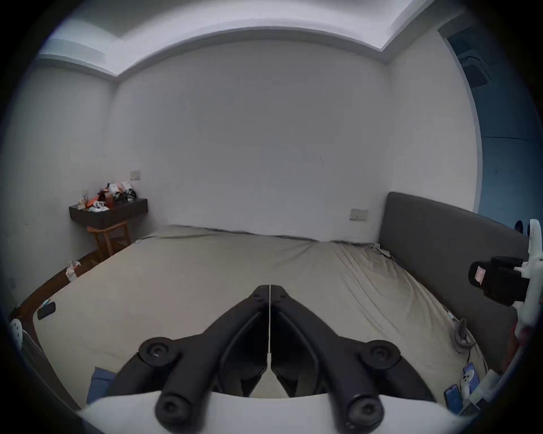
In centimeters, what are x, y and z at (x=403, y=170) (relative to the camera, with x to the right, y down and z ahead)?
(119.1, -42.4, 109.3)

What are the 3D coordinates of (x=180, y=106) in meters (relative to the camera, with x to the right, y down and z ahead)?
(-0.829, -1.002, 1.072)

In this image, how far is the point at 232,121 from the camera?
110.9 centimetres

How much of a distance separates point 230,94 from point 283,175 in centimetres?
82.8

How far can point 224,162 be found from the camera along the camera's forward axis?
1.20m

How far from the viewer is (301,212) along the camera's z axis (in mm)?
1276

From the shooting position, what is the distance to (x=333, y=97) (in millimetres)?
1014

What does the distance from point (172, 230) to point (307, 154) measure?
1286 millimetres

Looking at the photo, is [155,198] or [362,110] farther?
[155,198]

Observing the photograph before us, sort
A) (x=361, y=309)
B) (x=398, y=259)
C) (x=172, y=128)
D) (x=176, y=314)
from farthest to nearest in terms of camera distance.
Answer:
(x=172, y=128), (x=398, y=259), (x=361, y=309), (x=176, y=314)

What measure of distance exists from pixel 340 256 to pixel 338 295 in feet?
1.44

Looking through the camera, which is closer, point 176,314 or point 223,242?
point 176,314

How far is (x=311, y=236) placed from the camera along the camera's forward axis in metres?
1.32

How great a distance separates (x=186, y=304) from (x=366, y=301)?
78.8 cm

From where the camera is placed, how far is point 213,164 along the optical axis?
120.6 cm

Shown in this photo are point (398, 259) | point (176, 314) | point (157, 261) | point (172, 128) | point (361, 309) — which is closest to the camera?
point (176, 314)

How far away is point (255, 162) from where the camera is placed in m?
1.19

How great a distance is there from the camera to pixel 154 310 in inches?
17.50

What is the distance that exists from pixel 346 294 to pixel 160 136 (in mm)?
1857

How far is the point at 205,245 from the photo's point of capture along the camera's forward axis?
104.3 centimetres

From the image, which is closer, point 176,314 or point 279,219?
point 176,314

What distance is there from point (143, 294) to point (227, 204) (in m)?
0.92

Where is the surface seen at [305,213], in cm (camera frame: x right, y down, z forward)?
(26.9, -3.4, 127.6)
